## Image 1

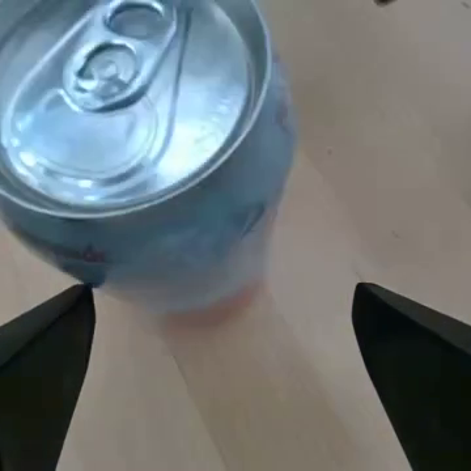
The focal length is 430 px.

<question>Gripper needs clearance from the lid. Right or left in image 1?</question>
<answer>right</answer>
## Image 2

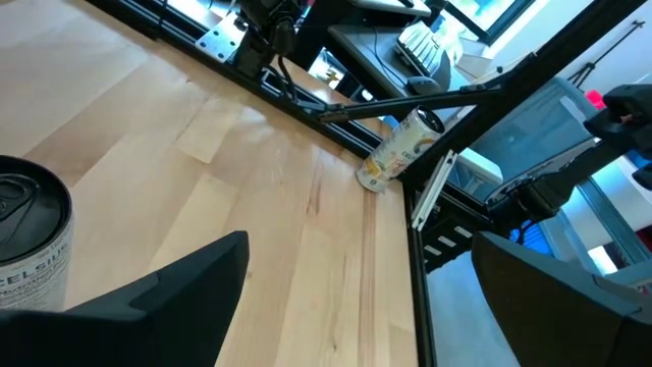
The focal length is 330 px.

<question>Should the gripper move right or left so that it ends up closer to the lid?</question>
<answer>left</answer>
